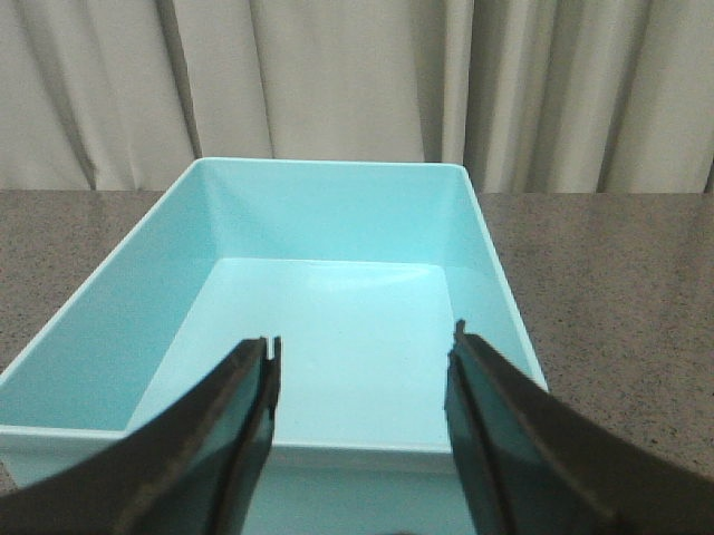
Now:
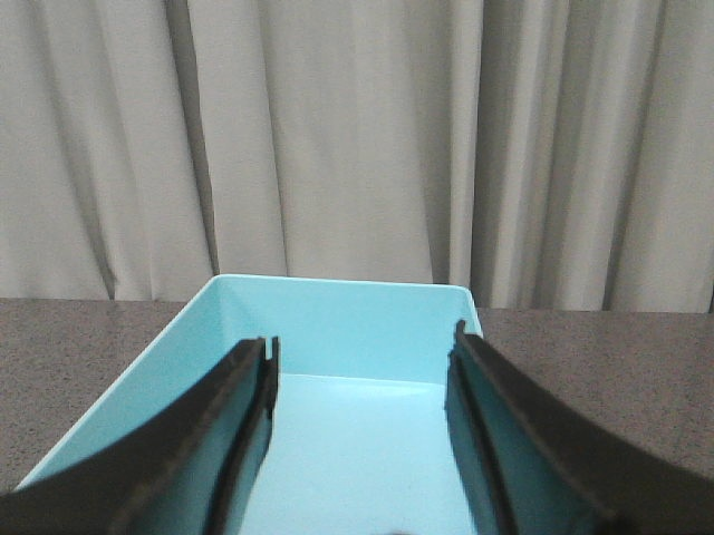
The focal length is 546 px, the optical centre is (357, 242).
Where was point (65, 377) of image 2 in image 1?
[50, 265]
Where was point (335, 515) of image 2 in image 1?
[328, 386]
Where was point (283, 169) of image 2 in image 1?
[264, 45]
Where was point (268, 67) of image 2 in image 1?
out of view
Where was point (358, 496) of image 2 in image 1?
[350, 368]
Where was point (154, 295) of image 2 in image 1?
[137, 183]
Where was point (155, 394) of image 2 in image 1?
[140, 274]
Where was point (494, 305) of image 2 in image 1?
[487, 190]
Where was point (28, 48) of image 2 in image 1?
out of view
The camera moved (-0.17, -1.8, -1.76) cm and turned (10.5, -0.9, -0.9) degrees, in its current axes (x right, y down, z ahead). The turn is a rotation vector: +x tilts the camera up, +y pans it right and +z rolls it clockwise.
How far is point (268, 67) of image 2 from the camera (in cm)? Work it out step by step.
Match in image 1: out of view, so can't triangulate
Estimated depth ≈ 63.2 cm
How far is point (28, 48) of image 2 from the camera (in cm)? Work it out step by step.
Match in image 1: out of view, so can't triangulate
Estimated depth ≈ 60.8 cm
